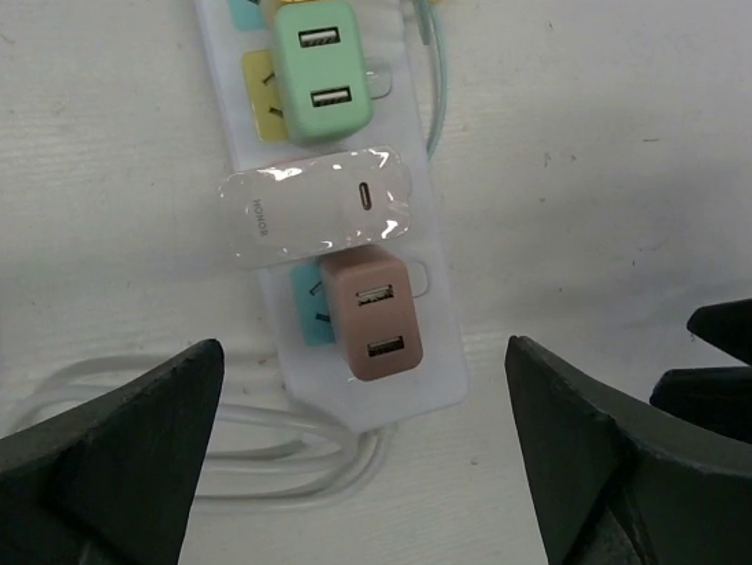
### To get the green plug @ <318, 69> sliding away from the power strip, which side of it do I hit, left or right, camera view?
Right.

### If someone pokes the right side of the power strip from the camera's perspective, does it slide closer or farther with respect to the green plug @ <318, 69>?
Closer.

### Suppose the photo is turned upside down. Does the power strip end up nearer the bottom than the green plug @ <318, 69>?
No.

